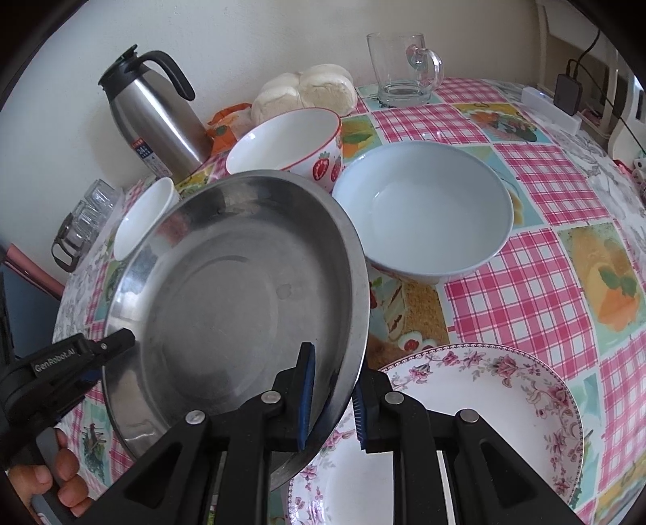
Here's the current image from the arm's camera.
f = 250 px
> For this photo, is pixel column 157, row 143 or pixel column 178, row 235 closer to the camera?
pixel column 178, row 235
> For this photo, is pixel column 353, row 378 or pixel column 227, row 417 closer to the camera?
pixel column 227, row 417
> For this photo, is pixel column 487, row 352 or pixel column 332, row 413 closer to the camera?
pixel column 332, row 413
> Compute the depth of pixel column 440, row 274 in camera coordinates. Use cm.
11 centimeters
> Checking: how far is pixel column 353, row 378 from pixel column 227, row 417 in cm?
5 centimeters
